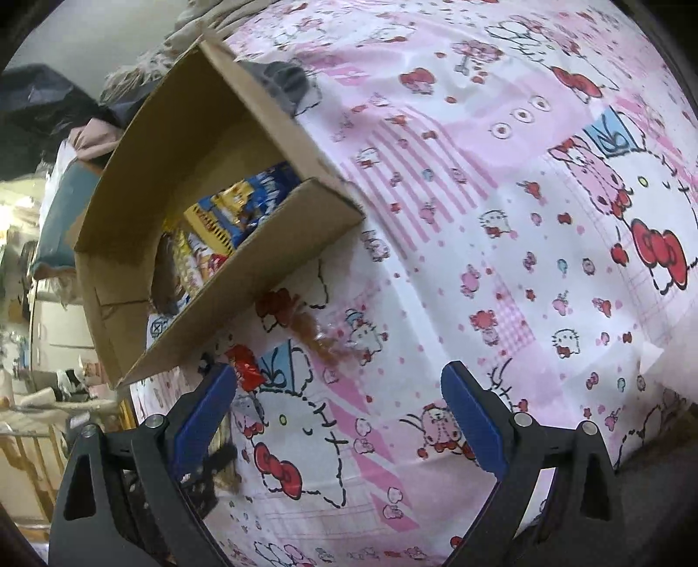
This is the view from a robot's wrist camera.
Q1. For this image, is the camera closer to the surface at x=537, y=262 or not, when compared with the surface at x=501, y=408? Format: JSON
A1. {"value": false}

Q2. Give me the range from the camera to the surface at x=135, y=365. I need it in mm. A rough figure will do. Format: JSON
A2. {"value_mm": 158}

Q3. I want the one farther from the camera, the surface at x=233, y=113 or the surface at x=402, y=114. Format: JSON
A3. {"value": "surface at x=233, y=113"}

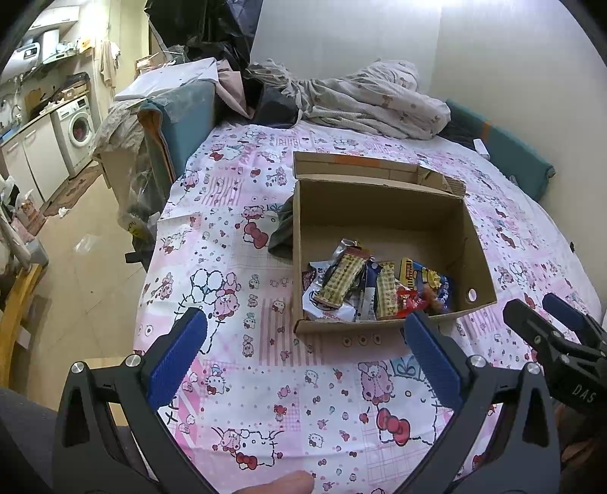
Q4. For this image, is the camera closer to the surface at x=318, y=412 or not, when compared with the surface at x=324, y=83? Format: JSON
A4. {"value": true}

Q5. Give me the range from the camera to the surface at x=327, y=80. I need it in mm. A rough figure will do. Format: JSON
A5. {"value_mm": 1029}

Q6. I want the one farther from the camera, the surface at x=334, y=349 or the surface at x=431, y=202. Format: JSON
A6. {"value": "surface at x=431, y=202"}

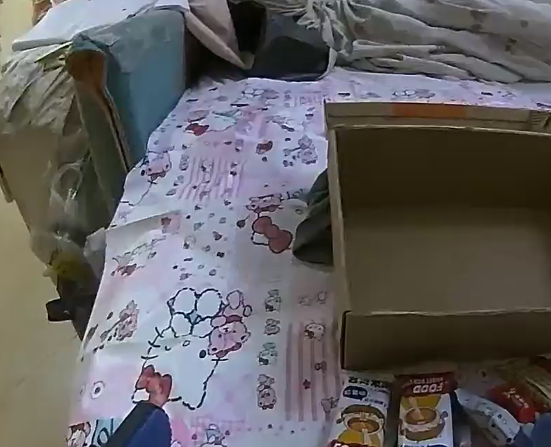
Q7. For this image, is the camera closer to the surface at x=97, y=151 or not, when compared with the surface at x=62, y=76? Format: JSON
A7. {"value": true}

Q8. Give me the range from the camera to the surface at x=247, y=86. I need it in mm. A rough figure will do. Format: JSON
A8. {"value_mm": 930}

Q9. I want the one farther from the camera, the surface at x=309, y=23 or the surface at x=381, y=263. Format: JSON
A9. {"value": "surface at x=309, y=23"}

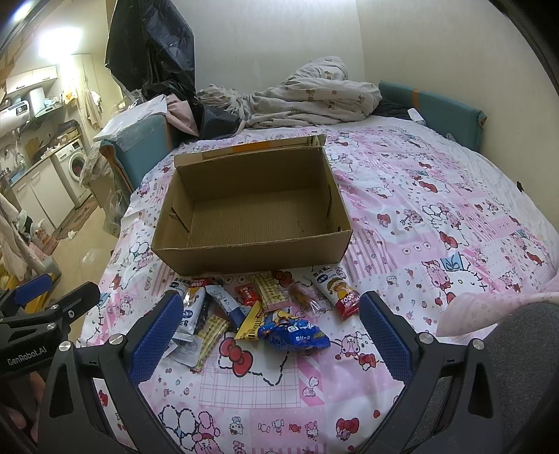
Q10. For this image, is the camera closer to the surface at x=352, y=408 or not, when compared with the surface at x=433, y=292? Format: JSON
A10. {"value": true}

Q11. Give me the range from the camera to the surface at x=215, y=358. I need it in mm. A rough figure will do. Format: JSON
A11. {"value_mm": 237}

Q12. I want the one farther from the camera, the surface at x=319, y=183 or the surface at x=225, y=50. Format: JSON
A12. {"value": "surface at x=225, y=50"}

